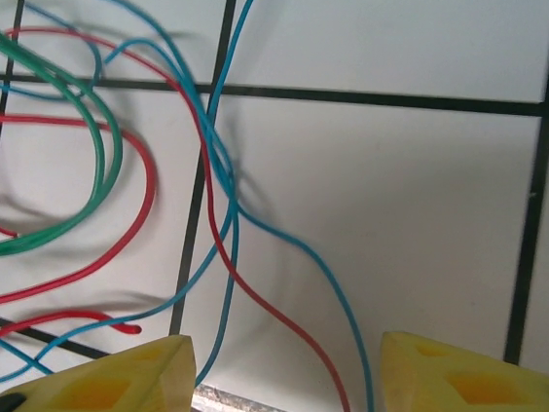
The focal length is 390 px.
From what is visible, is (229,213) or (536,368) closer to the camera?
(536,368)

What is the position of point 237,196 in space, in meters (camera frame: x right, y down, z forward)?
(-0.012, -0.003, 0.127)

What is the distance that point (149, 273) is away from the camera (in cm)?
13.5

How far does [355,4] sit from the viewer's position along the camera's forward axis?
0.120 m

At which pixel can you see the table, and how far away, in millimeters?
(405,198), 111 millimeters

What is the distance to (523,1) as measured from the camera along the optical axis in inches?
4.14

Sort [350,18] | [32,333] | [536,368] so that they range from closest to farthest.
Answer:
[536,368], [350,18], [32,333]

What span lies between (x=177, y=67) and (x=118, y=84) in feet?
0.085

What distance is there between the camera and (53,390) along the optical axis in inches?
2.57

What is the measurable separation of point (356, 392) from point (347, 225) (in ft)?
0.159

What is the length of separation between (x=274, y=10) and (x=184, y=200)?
70mm

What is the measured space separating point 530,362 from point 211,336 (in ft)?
0.300

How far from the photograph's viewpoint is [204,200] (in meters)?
0.130

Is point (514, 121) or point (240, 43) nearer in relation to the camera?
point (514, 121)

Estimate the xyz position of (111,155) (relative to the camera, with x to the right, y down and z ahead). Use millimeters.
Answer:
(-61, -19, 144)

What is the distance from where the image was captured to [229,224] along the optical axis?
12.7cm

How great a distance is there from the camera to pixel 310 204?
119 mm

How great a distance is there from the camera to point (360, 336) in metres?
0.111
